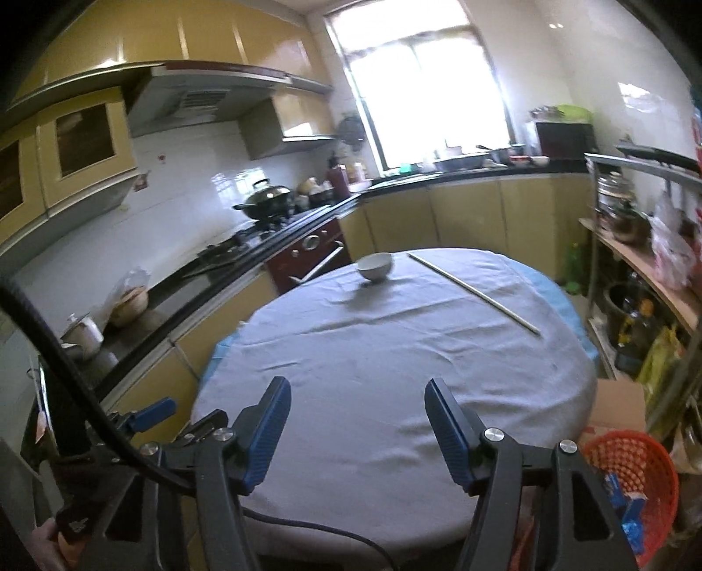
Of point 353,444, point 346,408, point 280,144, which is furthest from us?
point 280,144

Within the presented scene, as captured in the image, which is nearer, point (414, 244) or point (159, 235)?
point (159, 235)

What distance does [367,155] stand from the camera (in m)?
1.936

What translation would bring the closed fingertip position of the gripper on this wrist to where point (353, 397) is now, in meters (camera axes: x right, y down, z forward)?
(-0.003, 0.106, 0.293)

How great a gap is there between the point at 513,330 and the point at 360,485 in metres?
0.365

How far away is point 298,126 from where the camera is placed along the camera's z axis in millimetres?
1447

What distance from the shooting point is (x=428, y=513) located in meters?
0.227

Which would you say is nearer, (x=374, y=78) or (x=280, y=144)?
(x=280, y=144)

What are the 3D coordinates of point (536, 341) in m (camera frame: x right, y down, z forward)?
(0.313, 0.054, 0.387)

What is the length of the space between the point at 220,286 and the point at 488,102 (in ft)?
7.179

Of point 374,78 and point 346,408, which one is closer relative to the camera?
point 346,408

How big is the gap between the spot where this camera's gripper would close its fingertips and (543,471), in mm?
94

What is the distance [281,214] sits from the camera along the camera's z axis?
131.5 cm

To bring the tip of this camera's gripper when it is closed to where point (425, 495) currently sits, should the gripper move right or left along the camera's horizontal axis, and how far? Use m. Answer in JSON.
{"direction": "right", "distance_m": 0.079}

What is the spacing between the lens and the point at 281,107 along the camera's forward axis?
1.281 meters

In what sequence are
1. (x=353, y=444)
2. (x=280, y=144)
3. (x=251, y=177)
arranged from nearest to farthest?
(x=353, y=444)
(x=280, y=144)
(x=251, y=177)

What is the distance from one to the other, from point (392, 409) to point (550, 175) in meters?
1.540

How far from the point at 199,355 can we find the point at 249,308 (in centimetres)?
23.8

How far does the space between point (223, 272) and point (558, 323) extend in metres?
0.895

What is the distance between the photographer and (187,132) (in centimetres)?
104.1

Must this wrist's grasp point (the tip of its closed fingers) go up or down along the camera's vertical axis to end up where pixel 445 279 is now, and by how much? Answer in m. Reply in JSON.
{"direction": "up", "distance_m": 0.115}

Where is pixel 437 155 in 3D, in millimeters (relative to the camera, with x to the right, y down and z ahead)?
(594, -1109, 1650)

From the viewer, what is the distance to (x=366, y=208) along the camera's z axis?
1.638 meters

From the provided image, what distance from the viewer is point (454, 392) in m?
0.367

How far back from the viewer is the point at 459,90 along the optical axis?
143.5 cm

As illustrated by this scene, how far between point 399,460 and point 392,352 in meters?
0.223

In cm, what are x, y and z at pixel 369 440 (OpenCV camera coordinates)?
(2.0, 18.0, 34.3)
